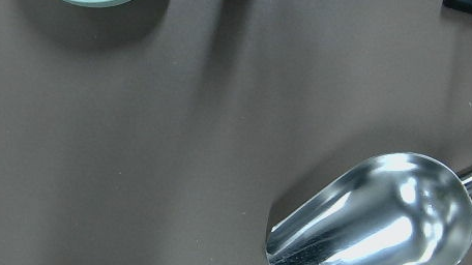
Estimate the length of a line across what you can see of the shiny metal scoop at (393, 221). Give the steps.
Physical size ~ 14.9 cm
Opposite edges: (267, 253), (471, 202)
Apparent size = sqrt((471 - 267)**2 + (253 - 202)**2) = 210 px
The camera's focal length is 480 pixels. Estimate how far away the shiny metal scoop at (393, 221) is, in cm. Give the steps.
Depth = focal length * physical size / apparent size = 480 * 14.9 / 210 = 34.1 cm
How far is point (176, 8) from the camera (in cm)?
40.0
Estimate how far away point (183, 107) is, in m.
0.394
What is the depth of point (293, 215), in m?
0.369
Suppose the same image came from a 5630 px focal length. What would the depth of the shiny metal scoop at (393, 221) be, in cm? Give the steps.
Depth = focal length * physical size / apparent size = 5630 * 14.9 / 210 = 399.5 cm
